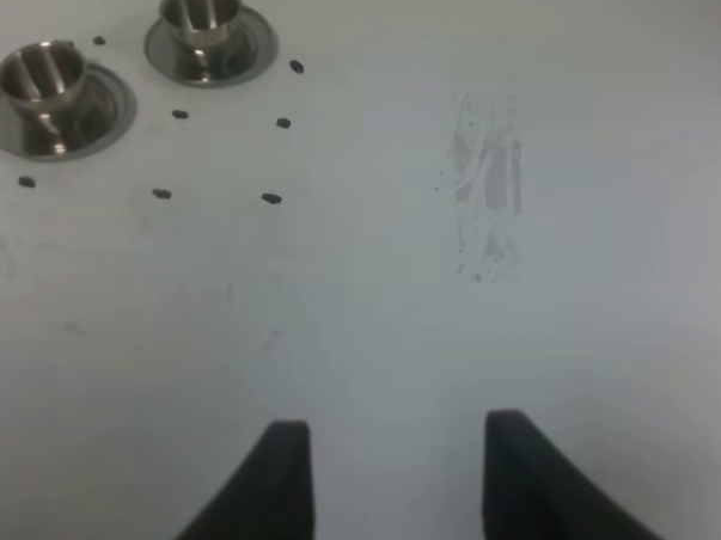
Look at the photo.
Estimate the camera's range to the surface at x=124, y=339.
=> The z-distance from the camera to the surface at x=124, y=339 is 40.6 cm.
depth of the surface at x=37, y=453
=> In this image, the depth of the surface at x=37, y=453 is roughly 36.9 cm.
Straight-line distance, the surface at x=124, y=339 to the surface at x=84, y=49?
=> The surface at x=124, y=339 and the surface at x=84, y=49 are 26.0 cm apart.
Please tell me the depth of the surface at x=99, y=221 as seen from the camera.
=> From the lens, the surface at x=99, y=221 is about 45.5 cm away.
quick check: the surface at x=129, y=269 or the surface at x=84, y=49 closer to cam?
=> Of the surface at x=129, y=269 and the surface at x=84, y=49, the shallower in depth is the surface at x=129, y=269.
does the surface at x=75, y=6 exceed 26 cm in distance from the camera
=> Yep.
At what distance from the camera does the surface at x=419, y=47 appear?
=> Measured from the camera, the surface at x=419, y=47 is 55.4 cm away.
